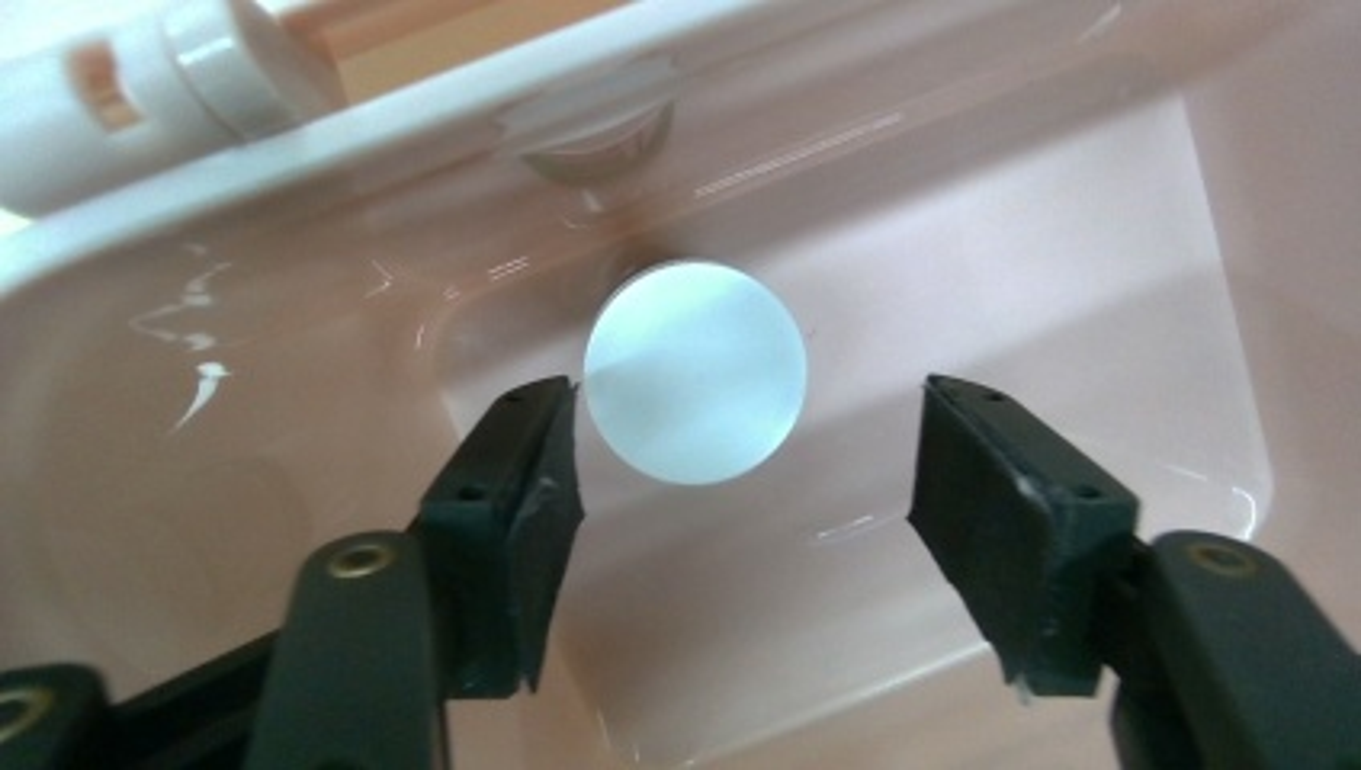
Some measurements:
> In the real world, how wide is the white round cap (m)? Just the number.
0.040
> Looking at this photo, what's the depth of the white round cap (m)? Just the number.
0.123
